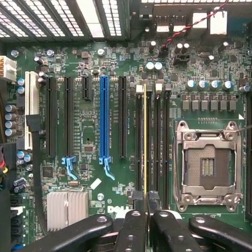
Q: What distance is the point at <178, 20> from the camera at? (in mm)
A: About 219 mm
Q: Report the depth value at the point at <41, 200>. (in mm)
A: About 238 mm
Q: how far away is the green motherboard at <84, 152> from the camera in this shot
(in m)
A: About 0.239 m
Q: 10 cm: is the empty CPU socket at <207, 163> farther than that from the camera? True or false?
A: True
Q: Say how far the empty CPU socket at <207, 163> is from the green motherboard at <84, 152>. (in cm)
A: About 14.0 cm
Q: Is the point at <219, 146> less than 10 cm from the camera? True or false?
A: False
